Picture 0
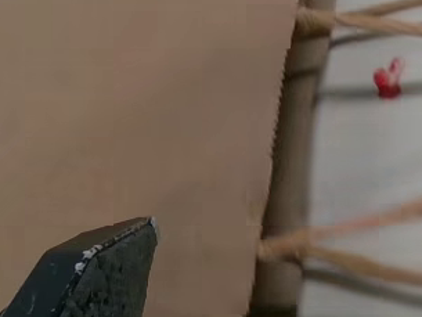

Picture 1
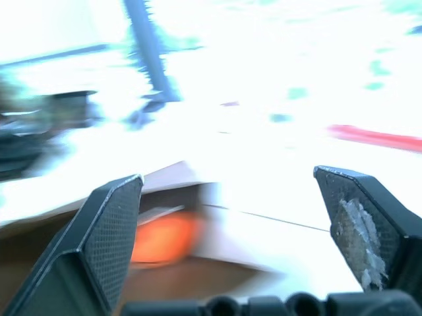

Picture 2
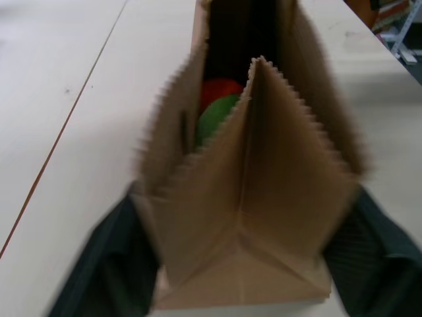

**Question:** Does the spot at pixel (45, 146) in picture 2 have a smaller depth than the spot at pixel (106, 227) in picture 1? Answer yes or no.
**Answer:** no

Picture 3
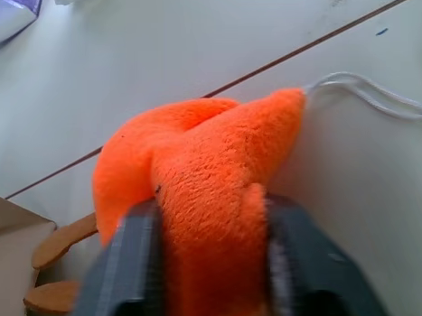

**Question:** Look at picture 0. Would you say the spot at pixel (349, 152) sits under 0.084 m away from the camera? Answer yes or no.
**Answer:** no

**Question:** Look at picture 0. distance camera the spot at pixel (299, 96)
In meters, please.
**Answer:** 0.164 m

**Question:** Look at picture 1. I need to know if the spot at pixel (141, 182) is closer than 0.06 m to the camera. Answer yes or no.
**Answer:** no

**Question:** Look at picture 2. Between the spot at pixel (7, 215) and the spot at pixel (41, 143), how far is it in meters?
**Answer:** 0.068 m

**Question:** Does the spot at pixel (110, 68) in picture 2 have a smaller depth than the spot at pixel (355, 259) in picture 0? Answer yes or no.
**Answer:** no

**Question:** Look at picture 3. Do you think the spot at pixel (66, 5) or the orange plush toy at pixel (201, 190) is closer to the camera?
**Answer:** the orange plush toy at pixel (201, 190)

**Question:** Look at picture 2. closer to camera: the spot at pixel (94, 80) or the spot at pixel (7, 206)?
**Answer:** the spot at pixel (7, 206)

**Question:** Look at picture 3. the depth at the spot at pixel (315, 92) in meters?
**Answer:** 0.124 m

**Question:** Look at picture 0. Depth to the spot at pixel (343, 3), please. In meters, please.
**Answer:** 0.171 m

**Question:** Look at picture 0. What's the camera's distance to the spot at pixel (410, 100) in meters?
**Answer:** 0.141 m

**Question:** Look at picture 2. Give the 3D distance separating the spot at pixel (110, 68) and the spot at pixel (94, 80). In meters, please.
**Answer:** 0.028 m

